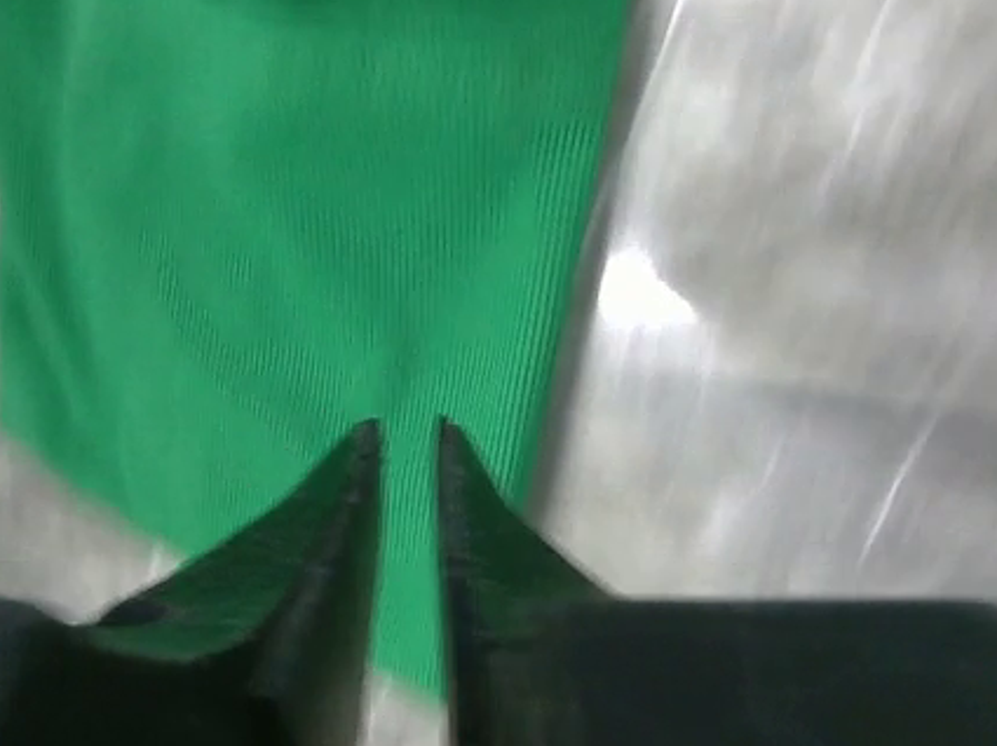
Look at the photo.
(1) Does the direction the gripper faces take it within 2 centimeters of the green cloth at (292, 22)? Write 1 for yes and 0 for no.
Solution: 0
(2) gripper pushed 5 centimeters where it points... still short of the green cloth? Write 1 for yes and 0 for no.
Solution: 1
